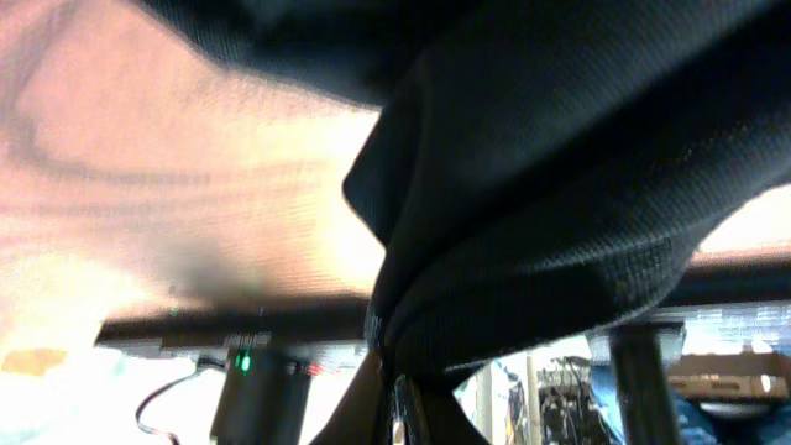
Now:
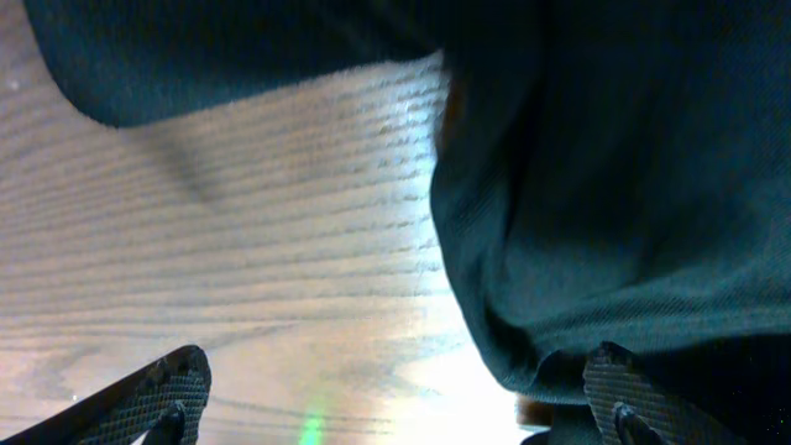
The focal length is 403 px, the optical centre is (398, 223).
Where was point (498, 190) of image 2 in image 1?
moved
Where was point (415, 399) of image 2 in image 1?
[302, 117]
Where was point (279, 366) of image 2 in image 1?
[123, 91]
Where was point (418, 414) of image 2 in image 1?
[317, 146]
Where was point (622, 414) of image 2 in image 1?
on the gripper
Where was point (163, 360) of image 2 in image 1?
on the gripper
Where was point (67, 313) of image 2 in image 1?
out of view
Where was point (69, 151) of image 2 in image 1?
out of view
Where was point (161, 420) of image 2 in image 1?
on the gripper
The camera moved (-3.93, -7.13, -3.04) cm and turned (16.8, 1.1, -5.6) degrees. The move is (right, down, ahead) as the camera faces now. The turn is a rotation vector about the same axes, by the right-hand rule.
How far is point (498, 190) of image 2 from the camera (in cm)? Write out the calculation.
In image 1: it moved, so can't triangulate
Depth ≈ 9.1 cm
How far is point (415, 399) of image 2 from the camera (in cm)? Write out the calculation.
In image 1: (302, 117)
Lens distortion: small
Without the rotation = (302, 117) rotated by (-16.8, -1.1, 5.6) degrees = (302, 228)
Parallax in y = 228 − 399 = -171 px
Pixels from centre = 228 − 223 = 5 px
Depth = (focal length × move down − pixels from centre × move ahead) / parallax = (403 × (-7.13) − 5 × (-3.04)) / (-171) = (-2873.39 − (-15.2)) / (-171) = -2858.19 / (-171) = 16.7 cm
